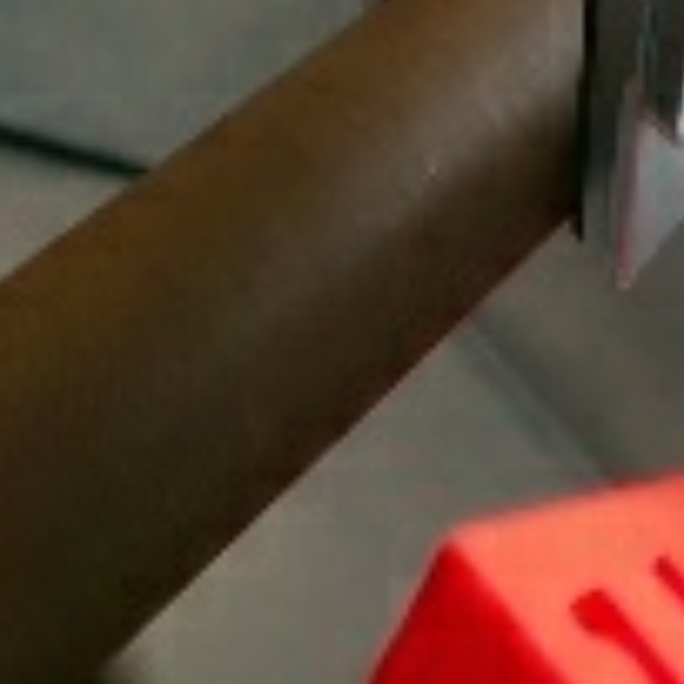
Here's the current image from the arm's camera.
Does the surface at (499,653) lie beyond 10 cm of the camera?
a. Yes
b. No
a
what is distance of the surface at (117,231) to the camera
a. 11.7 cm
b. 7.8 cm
a
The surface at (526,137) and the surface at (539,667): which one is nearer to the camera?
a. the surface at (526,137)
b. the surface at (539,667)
a
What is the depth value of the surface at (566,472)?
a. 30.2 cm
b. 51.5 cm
b
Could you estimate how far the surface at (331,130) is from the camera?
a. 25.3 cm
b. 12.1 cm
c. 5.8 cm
b
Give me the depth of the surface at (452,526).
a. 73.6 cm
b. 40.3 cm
b
